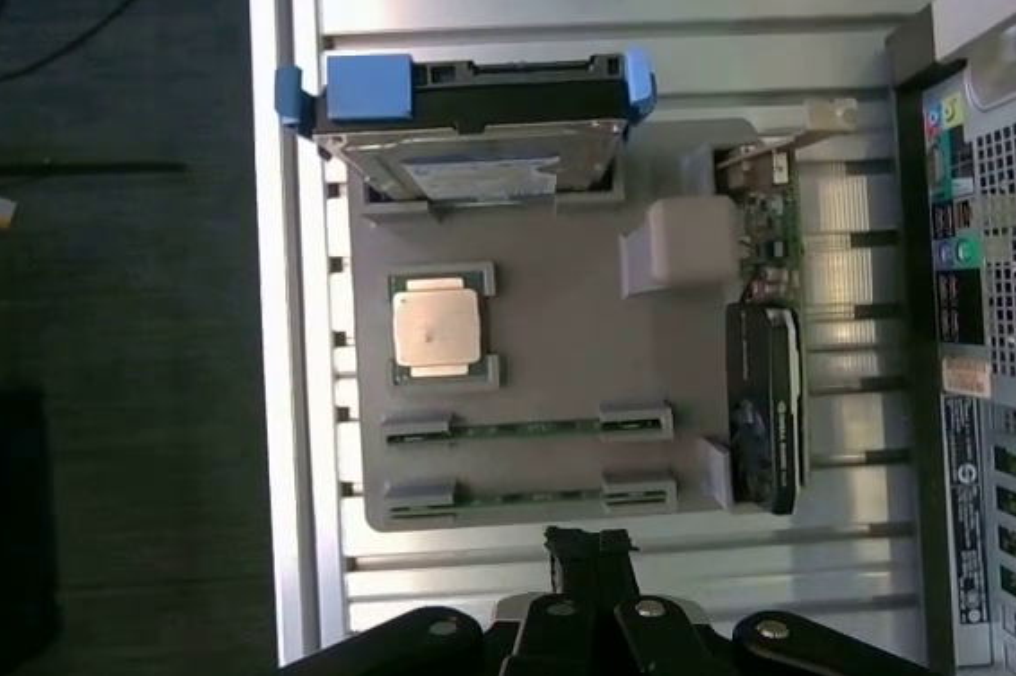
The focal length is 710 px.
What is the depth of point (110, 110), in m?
1.222
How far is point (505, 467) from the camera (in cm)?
36.7
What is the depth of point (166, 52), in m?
1.228
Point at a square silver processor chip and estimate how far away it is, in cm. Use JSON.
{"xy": [438, 330], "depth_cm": 35.5}
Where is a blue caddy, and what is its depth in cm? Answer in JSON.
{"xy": [469, 126], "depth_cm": 22.3}
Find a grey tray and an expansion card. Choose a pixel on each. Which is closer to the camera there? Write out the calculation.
Grey tray: pixel (541, 338), depth ≈ 36.8 cm
Expansion card: pixel (769, 395), depth ≈ 30.1 cm
Depths: 30.1 < 36.8
Answer: expansion card
